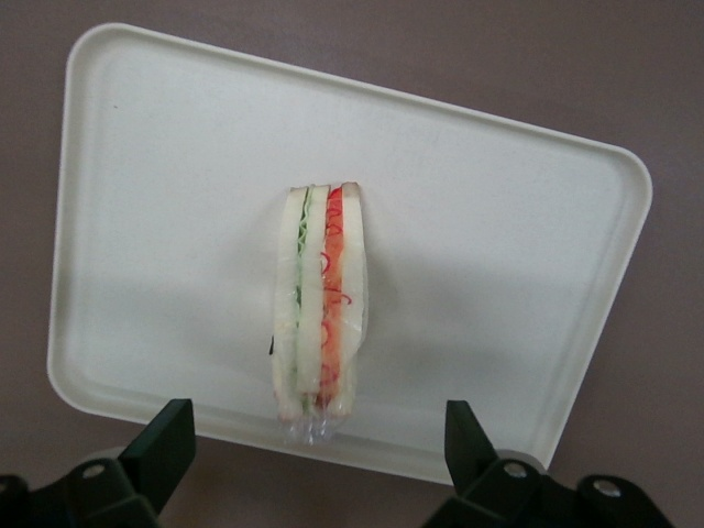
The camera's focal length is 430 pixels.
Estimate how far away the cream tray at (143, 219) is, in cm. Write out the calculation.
True size ~ 38.4 cm
Edges: (57, 206), (597, 339)
Size in pixels = sqrt((597 - 57)**2 + (339 - 206)**2) = 556 px
Distance from the camera = focal length * true size / size in pixels = 430 * 38.4 / 556 = 29.7 cm
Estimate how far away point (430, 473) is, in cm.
33.3
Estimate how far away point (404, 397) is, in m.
0.321
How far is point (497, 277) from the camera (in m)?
0.299
